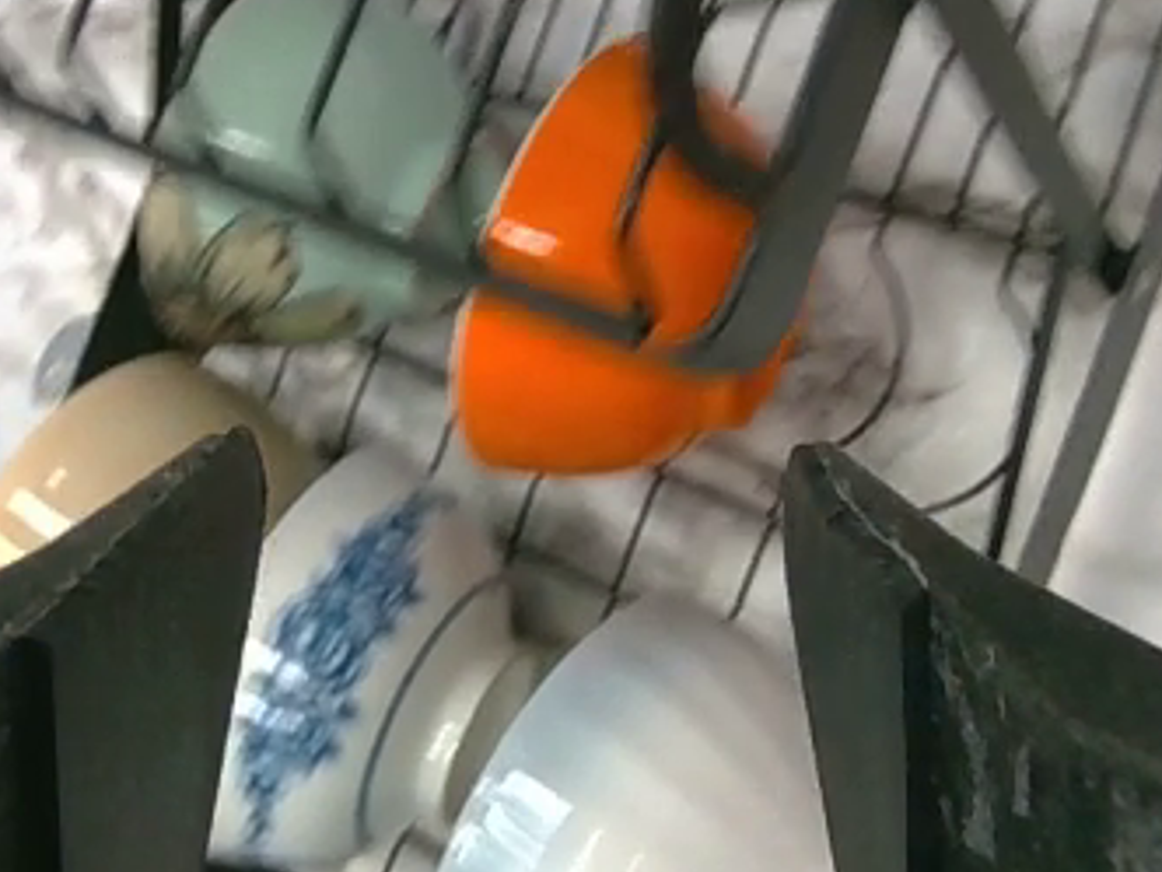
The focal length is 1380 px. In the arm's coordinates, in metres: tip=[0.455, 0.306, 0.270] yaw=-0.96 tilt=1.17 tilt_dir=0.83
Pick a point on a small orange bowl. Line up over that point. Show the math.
Small orange bowl: pixel (561, 404)
Spot straight below the gripper: (977, 572)
Offset right in the image ≈ -0.072 m
Offset up in the image ≈ 0.036 m
Image right, in the arm's axes = (cos(yaw), sin(yaw)) = (cos(-0.96), sin(-0.96)) = (0.574, -0.819)
Image up, in the arm's axes = (-sin(yaw), cos(yaw)) = (0.819, 0.574)
Move = offset right × image right + offset up × image up = -0.072 × (0.574, -0.819) + 0.036 × (0.819, 0.574) = (-0.012, 0.080) m
New position = tip + move = (0.455, 0.306) + (-0.012, 0.080) = (0.443, 0.386) m
Distance to move = √((-0.012)² + 0.080²) = 0.081 m
Already lined up (within 0.02 m)? 0.081 ≥ 0.02, so no
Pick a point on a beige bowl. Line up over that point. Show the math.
Beige bowl: pixel (155, 404)
Spot straight below the gripper: (977, 572)
Offset right in the image ≈ -0.204 m
Offset up in the image ≈ 0.049 m
Image right, in the arm's axes = (cos(yaw), sin(yaw)) = (cos(-0.96), sin(-0.96)) = (0.574, -0.819)
Image up, in the arm's axes = (-sin(yaw), cos(yaw)) = (0.819, 0.574)
Move = offset right × image right + offset up × image up = -0.204 × (0.574, -0.819) + 0.049 × (0.819, 0.574) = (-0.077, 0.195) m
New position = tip + move = (0.455, 0.306) + (-0.077, 0.195) = (0.378, 0.501) m
Distance to move = √((-0.077)² + 0.195²) = 0.210 m
Already lined up (within 0.02 m)? 0.210 ≥ 0.02, so no
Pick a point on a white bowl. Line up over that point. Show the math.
White bowl: pixel (390, 667)
Spot straight below the gripper: (977, 572)
Offset right in the image ≈ -0.121 m
Offset up in the image ≈ -0.023 m
Image right, in the arm's axes = (cos(yaw), sin(yaw)) = (cos(-0.96), sin(-0.96)) = (0.574, -0.819)
Image up, in the arm's axes = (-sin(yaw), cos(yaw)) = (0.819, 0.574)
Move = offset right × image right + offset up × image up = -0.121 × (0.574, -0.819) + (-0.023) × (0.819, 0.574) = (-0.088, 0.086) m
New position = tip + move = (0.455, 0.306) + (-0.088, 0.086) = (0.367, 0.392) m
Distance to move = √((-0.088)² + 0.086²) = 0.123 m
Already lined up (within 0.02 m)? 0.123 ≥ 0.02, so no
